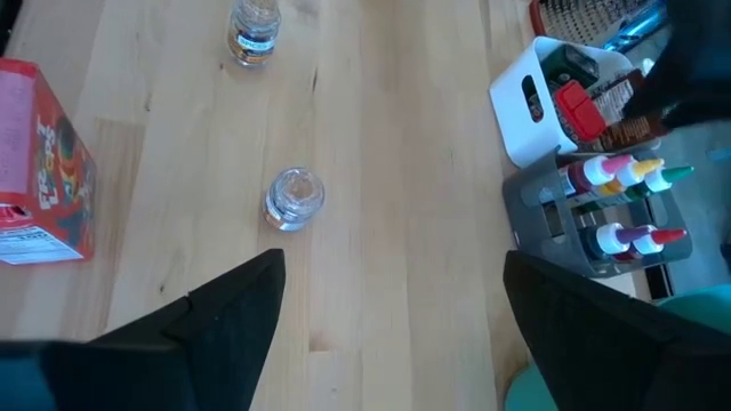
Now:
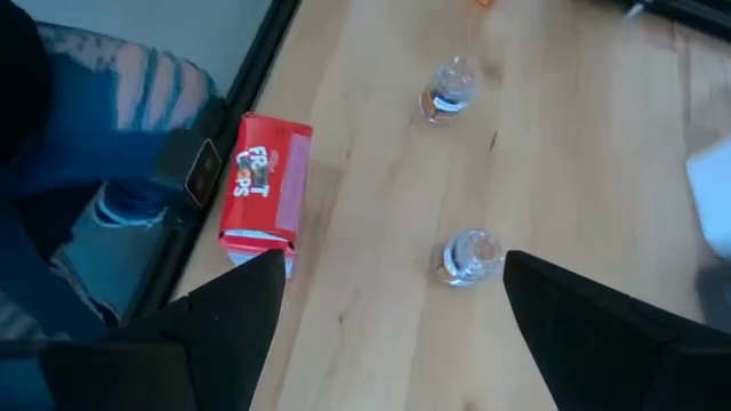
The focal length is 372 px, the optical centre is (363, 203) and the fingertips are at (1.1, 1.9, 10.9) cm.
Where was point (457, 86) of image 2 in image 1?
[256, 20]
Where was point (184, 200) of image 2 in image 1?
out of view
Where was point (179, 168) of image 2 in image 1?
out of view
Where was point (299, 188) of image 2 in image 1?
[23, 140]
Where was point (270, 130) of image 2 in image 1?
out of view
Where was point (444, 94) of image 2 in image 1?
[248, 31]
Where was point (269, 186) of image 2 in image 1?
out of view
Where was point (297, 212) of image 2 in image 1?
[26, 170]
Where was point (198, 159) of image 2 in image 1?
out of view
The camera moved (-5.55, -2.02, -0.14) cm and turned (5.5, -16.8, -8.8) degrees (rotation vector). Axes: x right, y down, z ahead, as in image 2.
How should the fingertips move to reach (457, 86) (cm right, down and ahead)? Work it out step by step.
Same point in image 1: (256, 20)
Lens distortion: small
Without the rotation = (256, 20) rotated by (-5.5, 16.8, 8.8) degrees = (394, 62)
Disparity in x = 394 - 457 = -63 px
Pixels from centre = 394 - 363 = 31 px
Depth = (focal length * move right - pixels from centre * move ahead) / disparity = (372 * (-5.55) - 31 * (-0.14)) / (-63) = (-2064.6 - (-4.34)) / (-63) = -2060.26 / (-63) = 32.7 cm
Right of the camera = (x - centre x) * depth / focal length = (457 - 363) * 32.7 / 372 = 8.3 cm
Down from the camera = (y - centre y) * depth / focal length = (86 - 203) * 32.7 / 372 = -10.3 cm
From the fingertips = (right, down, depth) - fingertips = (8.3, -10.3, 32.7) - (1.1, 1.9, 10.9) = (7.2, -12.2, 21.8) cm
Would the fingertips close on that exact spot? no
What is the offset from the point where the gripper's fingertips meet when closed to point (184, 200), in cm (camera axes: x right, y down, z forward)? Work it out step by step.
Same point in image 1: out of view, so can't triangulate
Depth by eye ≈ 27.2 cm
Right of the camera = (x - centre x) * depth / focal length = (184 - 363) * 27.2 / 372 = -13.1 cm
Down from the camera = (y - centre y) * depth / focal length = (200 - 203) * 27.2 / 372 = -0.2 cm
From the fingertips = (right, down, depth) - fingertips = (-13.1, -0.2, 27.2) - (1.1, 1.9, 10.9) = (-14.2, -2.1, 16.3) cm
Would the fingertips close on that exact spot? no
